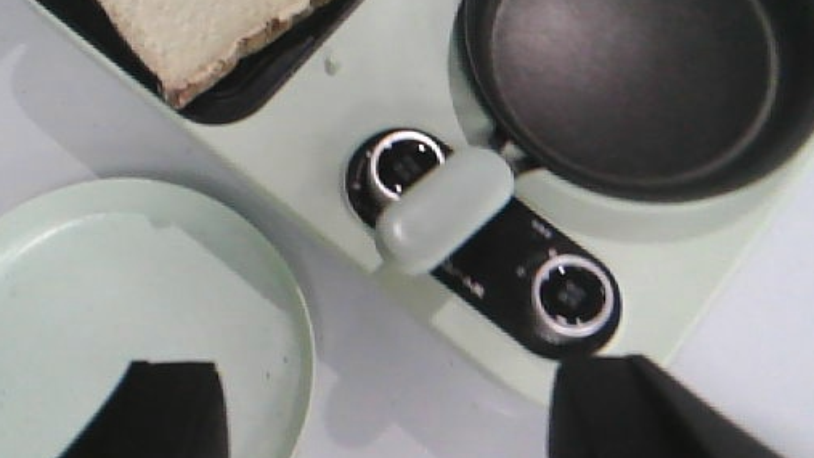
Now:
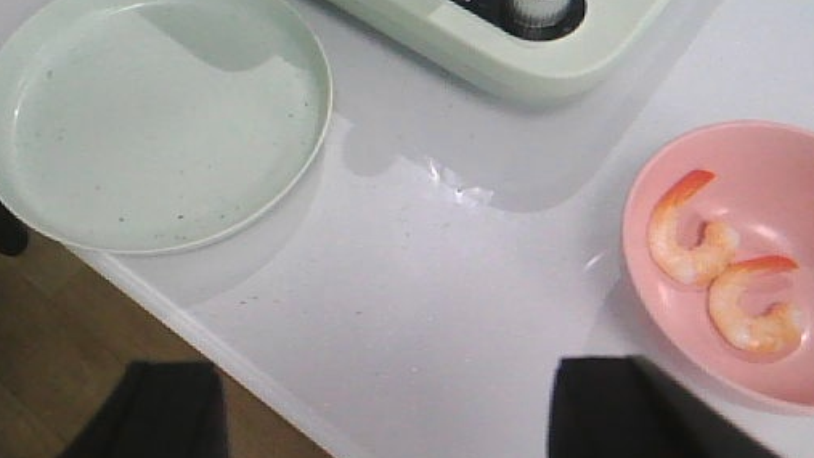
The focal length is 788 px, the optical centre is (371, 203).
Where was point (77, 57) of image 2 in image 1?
[18, 283]
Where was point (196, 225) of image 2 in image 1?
out of view
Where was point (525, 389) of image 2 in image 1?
out of view
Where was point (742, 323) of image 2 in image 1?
out of view
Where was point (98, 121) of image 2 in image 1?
[45, 378]
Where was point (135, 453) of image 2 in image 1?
on the gripper
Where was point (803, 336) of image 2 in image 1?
out of view
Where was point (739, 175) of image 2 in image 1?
out of view
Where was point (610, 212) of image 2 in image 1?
out of view
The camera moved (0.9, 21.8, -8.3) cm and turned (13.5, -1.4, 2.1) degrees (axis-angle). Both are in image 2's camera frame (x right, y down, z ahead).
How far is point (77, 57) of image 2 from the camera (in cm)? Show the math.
In image 1: (18, 283)
Lens distortion: small
With the camera's turn undone = (18, 283) rotated by (-13.5, 1.4, -2.1) degrees = (29, 490)
Parallax in y = 490 - 57 = 433 px
Pixels from centre = 490 - 203 = 287 px
Depth = (focal length * move down - pixels from centre * move ahead) / parallax = (788 * 21.8 - 287 * (-8.3)) / 433 = (17178.4 - (-2382.1)) / 433 = 19560.5 / 433 = 45.2 cm
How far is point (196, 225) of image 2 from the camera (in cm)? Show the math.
In image 1: out of view, so can't triangulate
Depth by eye ≈ 39.9 cm
